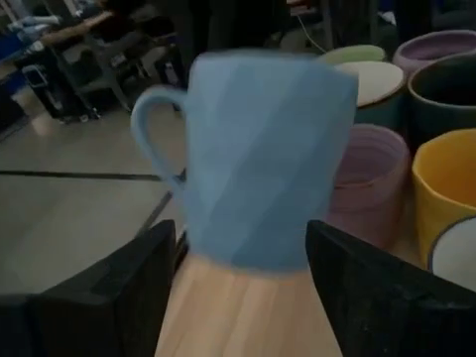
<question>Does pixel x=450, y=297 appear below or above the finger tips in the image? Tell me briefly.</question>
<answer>Pixel x=450, y=297 appears below the finger tips in the image.</answer>
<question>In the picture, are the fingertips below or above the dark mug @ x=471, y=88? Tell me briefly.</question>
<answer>In the picture, the fingertips are below the dark mug @ x=471, y=88.</answer>
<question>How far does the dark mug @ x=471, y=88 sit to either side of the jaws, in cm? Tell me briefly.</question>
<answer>I'd say 21.5 cm right.</answer>
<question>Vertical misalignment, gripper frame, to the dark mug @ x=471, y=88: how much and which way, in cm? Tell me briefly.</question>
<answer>3.6 cm up.</answer>
